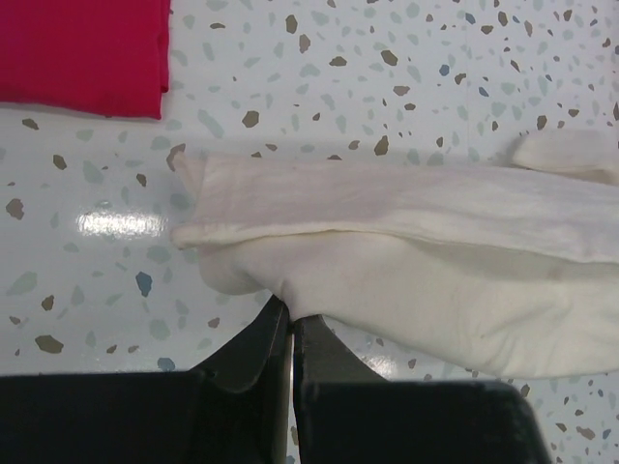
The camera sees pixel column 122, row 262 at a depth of 0.32 m.
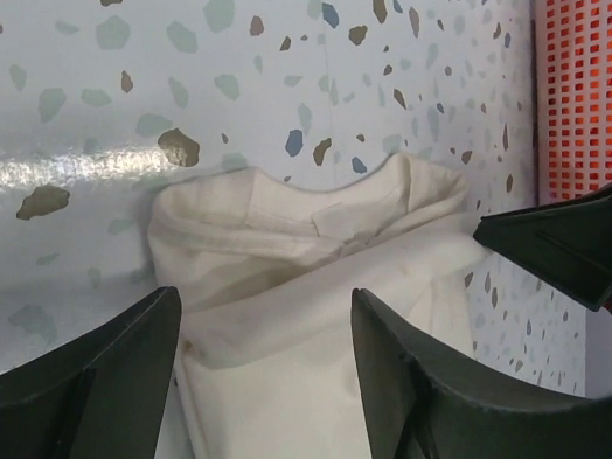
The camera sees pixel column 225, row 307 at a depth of 0.19 m.
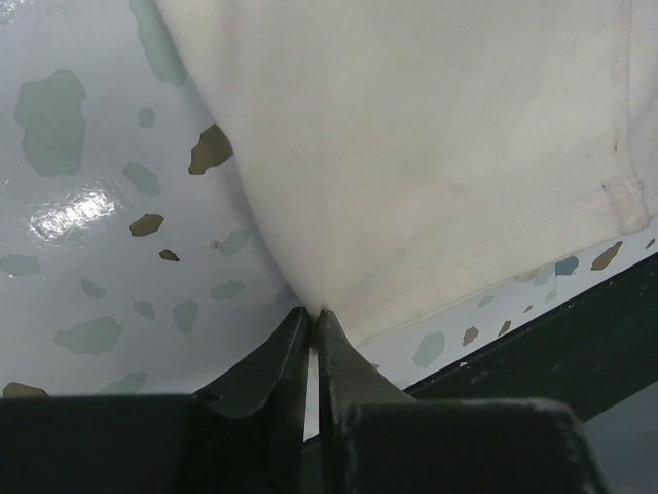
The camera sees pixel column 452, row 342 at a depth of 0.19 m.
